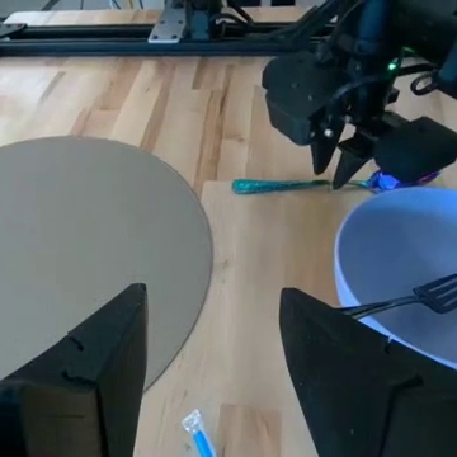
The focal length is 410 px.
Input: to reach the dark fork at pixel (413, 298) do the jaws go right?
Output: Yes.
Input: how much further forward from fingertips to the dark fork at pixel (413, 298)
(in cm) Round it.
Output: 18
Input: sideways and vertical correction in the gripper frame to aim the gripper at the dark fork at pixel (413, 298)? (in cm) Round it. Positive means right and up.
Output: (17, -10)
